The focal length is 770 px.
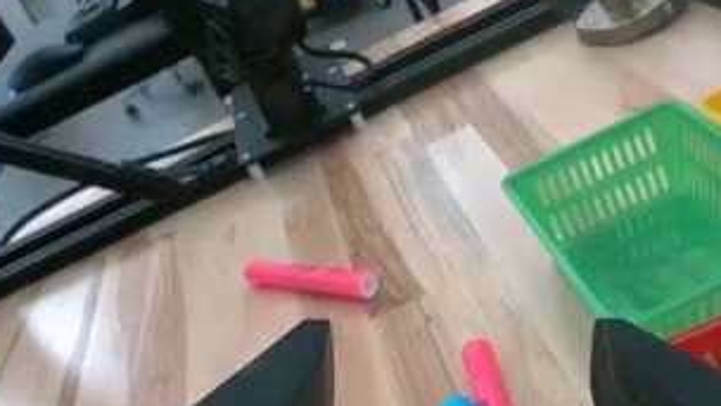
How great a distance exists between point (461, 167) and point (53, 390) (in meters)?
0.350

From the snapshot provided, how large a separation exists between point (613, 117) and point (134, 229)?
1.496ft

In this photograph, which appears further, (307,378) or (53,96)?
(53,96)

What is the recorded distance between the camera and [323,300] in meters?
0.525

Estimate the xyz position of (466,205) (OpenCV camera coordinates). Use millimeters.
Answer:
(76, 2, 547)

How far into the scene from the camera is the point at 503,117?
2.062 ft

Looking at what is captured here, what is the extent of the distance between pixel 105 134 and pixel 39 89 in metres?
0.112

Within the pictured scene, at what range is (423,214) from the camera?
1.842 ft

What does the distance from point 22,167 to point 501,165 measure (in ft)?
1.414

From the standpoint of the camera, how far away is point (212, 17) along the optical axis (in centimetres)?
65.8

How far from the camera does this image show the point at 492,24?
0.754 metres

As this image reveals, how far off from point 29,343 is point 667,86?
557 millimetres

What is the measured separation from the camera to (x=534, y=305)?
43.5 centimetres

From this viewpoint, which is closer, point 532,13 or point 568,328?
point 568,328

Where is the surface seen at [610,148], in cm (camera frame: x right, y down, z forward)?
(14.6, -3.2, 44.2)

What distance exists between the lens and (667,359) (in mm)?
88

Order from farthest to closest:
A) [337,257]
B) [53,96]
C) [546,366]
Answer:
[53,96]
[337,257]
[546,366]

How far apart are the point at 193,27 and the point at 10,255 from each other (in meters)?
0.476

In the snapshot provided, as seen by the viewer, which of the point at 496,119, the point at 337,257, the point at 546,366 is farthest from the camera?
the point at 496,119

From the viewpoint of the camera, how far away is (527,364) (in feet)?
1.316

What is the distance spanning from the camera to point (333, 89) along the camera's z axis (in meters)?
0.751

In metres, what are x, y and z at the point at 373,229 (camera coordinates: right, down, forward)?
(0.011, 0.019, 0.572)

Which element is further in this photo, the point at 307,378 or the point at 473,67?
the point at 473,67
